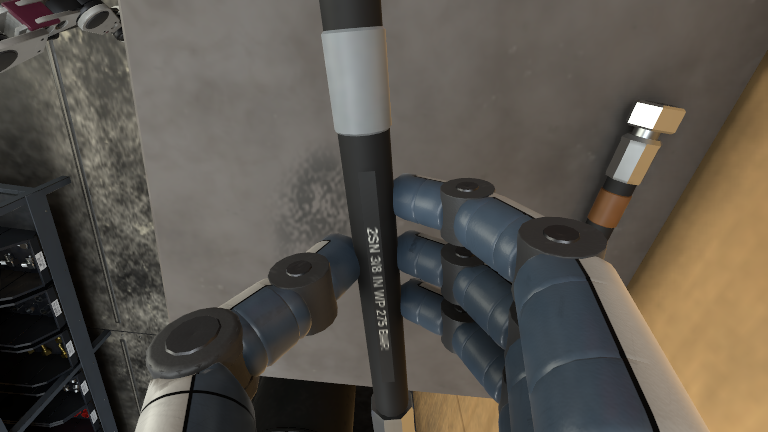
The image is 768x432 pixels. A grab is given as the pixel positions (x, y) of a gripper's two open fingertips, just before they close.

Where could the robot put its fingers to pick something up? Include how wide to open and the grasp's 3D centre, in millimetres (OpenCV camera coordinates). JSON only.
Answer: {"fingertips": [[630, 140], [652, 83]], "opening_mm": 40, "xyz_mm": [186, -74, 253]}

